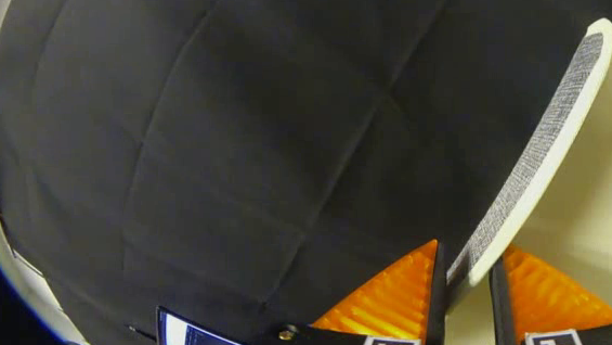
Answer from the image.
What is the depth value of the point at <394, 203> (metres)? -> Around 0.639 m.
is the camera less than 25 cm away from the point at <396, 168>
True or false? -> False.
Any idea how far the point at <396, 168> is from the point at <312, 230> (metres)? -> Around 0.211 m.
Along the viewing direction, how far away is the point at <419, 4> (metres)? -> Around 0.520 m.
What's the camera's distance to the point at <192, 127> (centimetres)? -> Around 63.9 cm.
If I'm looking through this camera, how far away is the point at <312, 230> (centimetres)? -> Around 67.5 cm.
